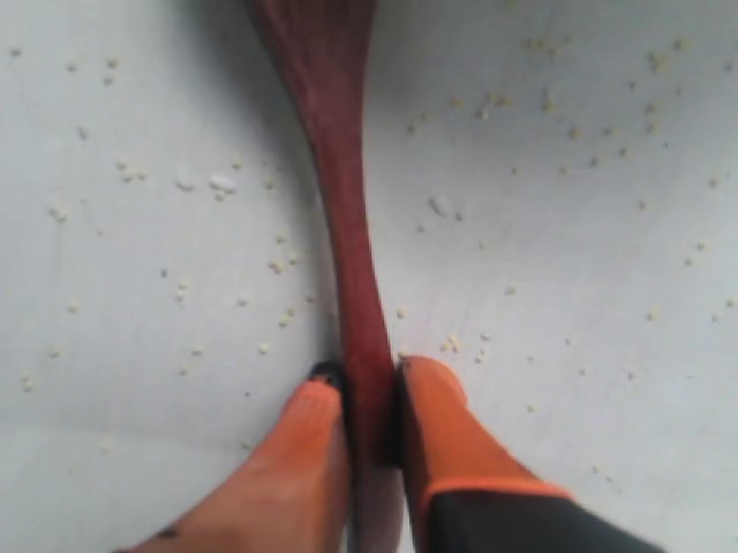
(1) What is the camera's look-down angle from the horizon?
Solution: 70 degrees
